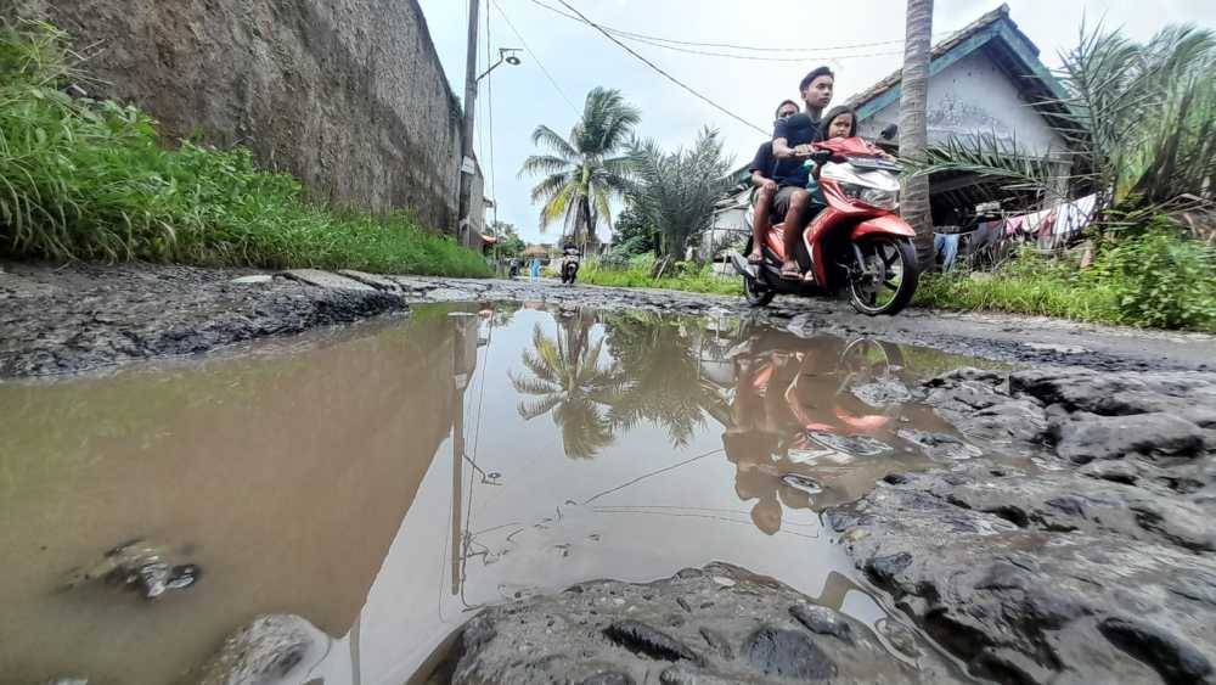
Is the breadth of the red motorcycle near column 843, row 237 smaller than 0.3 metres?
no
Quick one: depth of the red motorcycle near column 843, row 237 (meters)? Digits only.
3.47
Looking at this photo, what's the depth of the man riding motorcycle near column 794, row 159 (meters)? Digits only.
3.83
